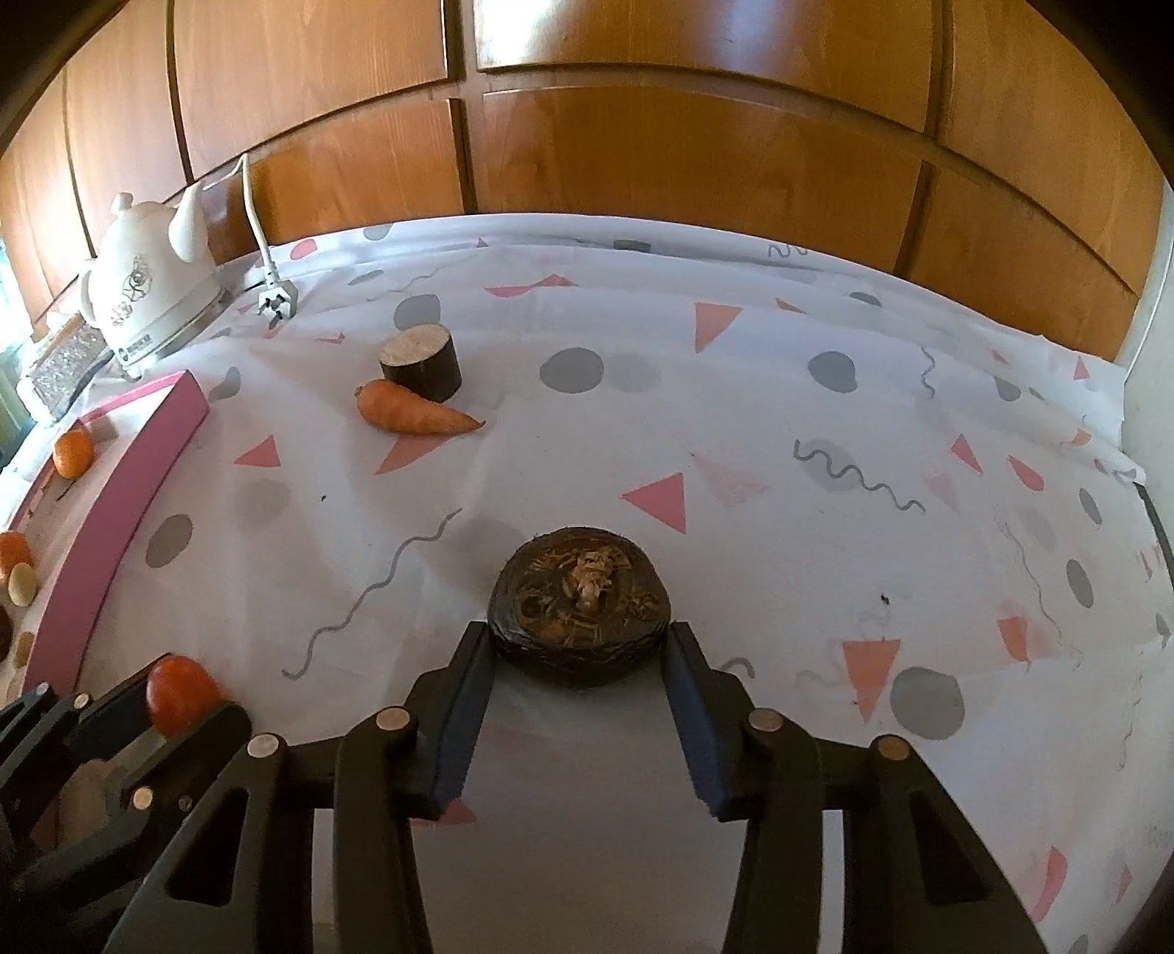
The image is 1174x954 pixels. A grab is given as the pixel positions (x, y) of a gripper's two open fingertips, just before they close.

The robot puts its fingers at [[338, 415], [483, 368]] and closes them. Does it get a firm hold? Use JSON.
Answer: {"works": true}

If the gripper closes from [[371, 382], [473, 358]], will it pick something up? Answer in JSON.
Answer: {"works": true}

